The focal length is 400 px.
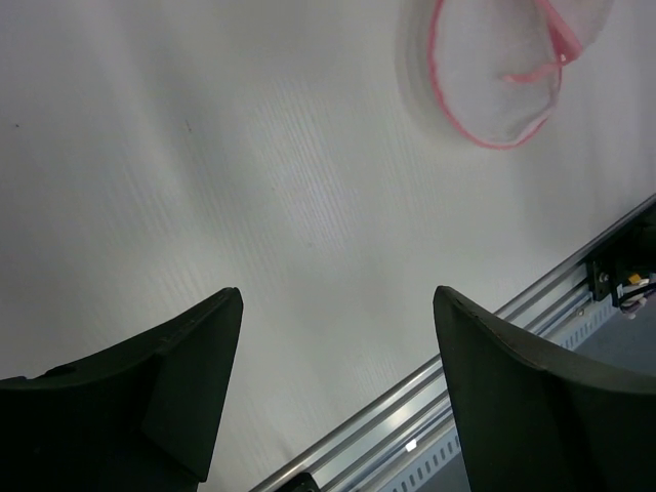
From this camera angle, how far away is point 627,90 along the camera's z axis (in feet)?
1.532

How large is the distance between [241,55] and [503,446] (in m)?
0.250

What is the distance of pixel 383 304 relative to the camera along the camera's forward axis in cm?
34.9

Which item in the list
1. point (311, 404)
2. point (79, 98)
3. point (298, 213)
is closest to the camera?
point (79, 98)

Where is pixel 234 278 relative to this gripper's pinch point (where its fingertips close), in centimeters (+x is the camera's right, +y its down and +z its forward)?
(-6.9, 0.3, 12.8)

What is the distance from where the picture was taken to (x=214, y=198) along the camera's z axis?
0.260m

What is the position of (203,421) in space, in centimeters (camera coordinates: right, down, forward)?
(-3.5, 4.8, 10.9)

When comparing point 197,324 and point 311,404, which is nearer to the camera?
point 197,324

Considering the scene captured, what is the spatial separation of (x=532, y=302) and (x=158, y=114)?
42.6cm

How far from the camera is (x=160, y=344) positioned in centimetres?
9.0

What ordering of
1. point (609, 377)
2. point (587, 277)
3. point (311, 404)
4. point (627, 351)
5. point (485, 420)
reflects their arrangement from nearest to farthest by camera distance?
point (609, 377) → point (485, 420) → point (311, 404) → point (587, 277) → point (627, 351)

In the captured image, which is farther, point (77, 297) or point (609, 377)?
point (77, 297)

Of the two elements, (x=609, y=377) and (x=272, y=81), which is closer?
(x=609, y=377)

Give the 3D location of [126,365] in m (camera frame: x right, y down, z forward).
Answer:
(-0.040, 0.023, 0.077)

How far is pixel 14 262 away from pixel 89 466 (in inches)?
7.95

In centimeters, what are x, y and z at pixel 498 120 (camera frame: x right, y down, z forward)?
(15.5, -11.8, 37.2)

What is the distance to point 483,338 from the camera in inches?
3.81

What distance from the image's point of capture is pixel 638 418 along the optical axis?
48 millimetres

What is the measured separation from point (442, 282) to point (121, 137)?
28.7 centimetres

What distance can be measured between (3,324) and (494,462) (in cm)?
25.2

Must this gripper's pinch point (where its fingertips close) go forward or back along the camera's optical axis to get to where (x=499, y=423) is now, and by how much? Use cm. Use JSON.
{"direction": "back", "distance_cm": 6.1}

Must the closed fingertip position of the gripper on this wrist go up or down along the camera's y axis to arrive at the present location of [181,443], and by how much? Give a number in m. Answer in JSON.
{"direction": "down", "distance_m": 0.028}

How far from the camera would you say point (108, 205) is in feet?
0.755

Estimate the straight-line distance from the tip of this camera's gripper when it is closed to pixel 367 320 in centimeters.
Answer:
20.1

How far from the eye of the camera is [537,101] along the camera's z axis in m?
0.394

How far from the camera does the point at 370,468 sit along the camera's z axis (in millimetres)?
381

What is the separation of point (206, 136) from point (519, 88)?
0.297m
